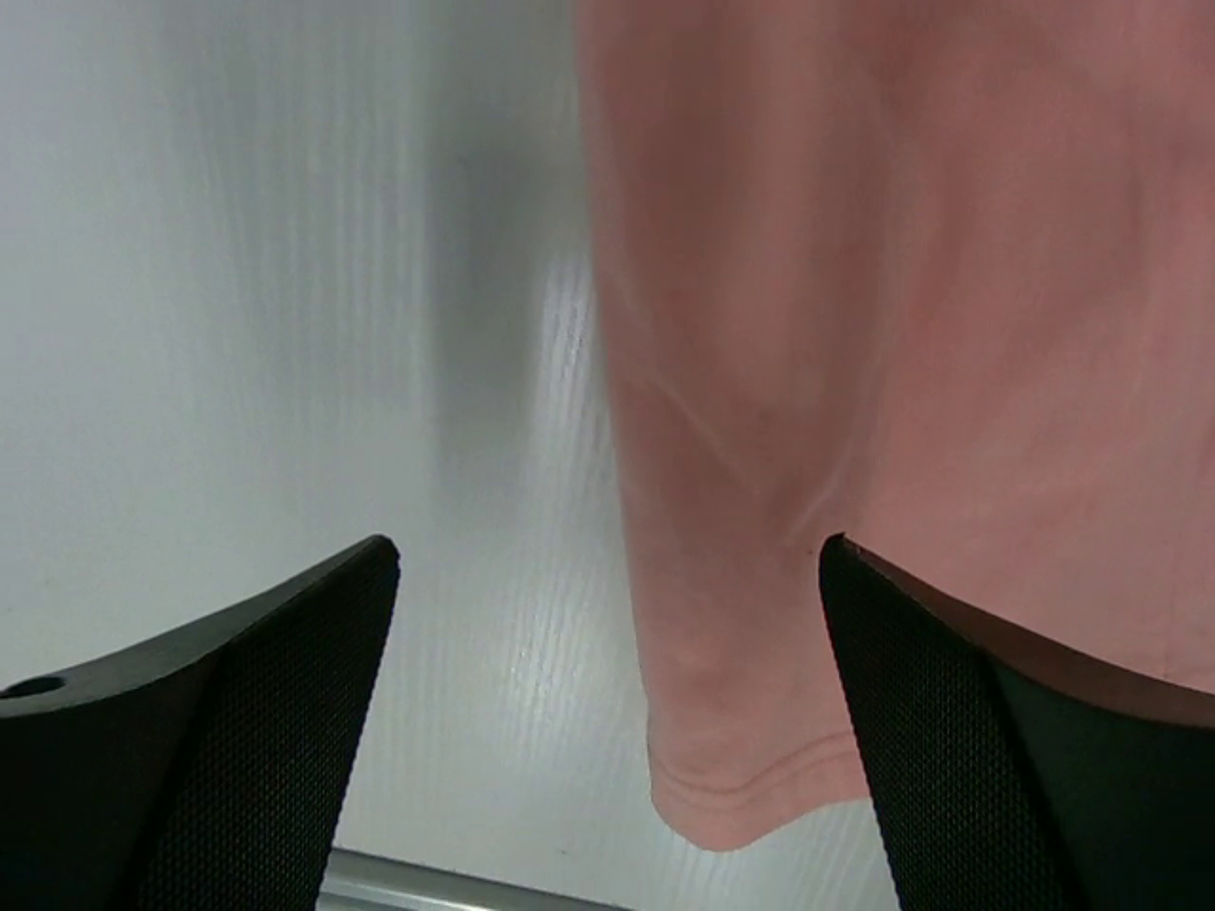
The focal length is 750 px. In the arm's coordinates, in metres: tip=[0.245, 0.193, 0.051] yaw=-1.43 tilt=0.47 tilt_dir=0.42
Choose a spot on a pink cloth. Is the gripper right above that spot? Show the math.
Pink cloth: pixel (904, 232)
Spot straight below the gripper: (628, 457)
Error right in the picture ≈ 0.057 m
Error up in the picture ≈ 0.056 m
Picture right, in the arm's axes = (cos(yaw), sin(yaw)) = (cos(-1.43), sin(-1.43)) = (0.140, -0.990)
Picture up, in the arm's axes = (-sin(yaw), cos(yaw)) = (0.990, 0.140)
Move = error right × picture right + error up × picture up = 0.057 × (0.140, -0.990) + 0.056 × (0.990, 0.140) = (0.063, -0.049) m
New position = tip + move = (0.245, 0.193) + (0.063, -0.049) = (0.308, 0.144) m
Length of the move = √(0.063² + (-0.049)²) = 0.080 m
Lined up (within 0.02 m)? 0.080 ≥ 0.02, so no
